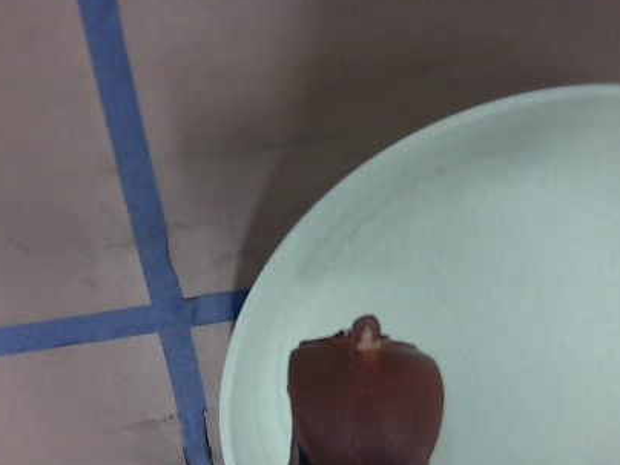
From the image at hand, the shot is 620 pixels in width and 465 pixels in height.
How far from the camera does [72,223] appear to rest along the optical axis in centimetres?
21.1

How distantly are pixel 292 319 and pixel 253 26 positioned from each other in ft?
0.28

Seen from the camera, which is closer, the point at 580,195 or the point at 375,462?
the point at 375,462

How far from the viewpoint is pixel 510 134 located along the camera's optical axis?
193 mm

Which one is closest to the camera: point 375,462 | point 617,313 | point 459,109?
point 375,462

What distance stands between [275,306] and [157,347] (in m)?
0.05

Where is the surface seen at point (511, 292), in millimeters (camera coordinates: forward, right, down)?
(225, 64, 19)

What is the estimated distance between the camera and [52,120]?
0.652 ft

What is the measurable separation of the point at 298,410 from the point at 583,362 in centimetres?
12.7

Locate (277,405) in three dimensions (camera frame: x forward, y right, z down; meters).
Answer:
(0.227, -0.011, 0.055)

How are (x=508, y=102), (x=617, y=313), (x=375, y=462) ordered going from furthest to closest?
(x=617, y=313) → (x=508, y=102) → (x=375, y=462)

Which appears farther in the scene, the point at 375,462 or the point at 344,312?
the point at 344,312

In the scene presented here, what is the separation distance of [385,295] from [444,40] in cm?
7.8

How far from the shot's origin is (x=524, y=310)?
0.23m

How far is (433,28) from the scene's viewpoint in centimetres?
19.5

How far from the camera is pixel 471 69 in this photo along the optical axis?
0.20 meters

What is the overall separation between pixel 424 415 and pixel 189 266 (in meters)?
0.10

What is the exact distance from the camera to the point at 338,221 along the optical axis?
19.7 centimetres

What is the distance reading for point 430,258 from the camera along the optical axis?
218 mm

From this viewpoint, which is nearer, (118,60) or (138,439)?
(118,60)

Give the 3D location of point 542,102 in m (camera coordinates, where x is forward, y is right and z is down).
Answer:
(0.178, 0.058, -0.033)

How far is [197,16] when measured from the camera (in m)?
0.19

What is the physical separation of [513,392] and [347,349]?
10.6cm
